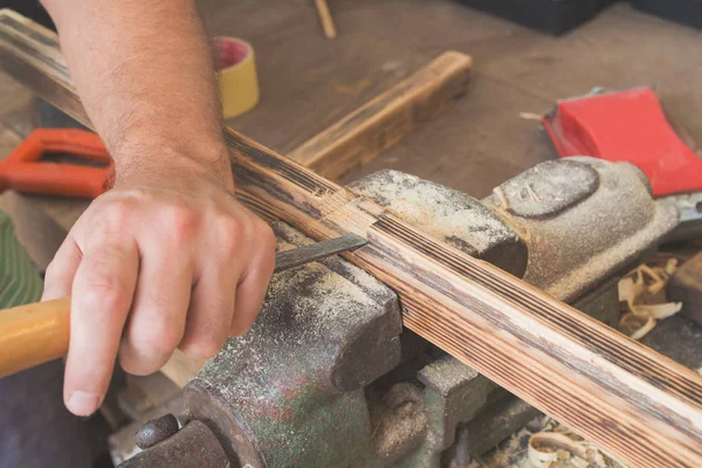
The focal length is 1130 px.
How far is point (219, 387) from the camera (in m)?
0.637
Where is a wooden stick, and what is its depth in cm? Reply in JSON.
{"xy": [385, 118], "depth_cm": 104.9}
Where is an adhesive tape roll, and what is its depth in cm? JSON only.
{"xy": [235, 75], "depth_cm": 113.1}
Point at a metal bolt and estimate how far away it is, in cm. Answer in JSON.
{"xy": [156, 431], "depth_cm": 64.0}
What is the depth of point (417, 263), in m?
0.650
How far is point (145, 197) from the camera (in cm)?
59.3
